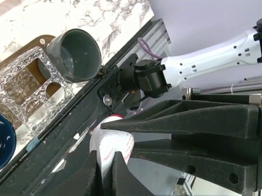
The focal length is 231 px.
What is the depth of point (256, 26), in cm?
43.5
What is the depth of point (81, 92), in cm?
55.0
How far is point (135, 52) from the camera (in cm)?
69.2
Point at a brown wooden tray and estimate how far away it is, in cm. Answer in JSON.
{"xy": [40, 42], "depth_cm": 43.7}
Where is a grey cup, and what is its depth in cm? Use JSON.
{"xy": [74, 55], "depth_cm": 46.8}
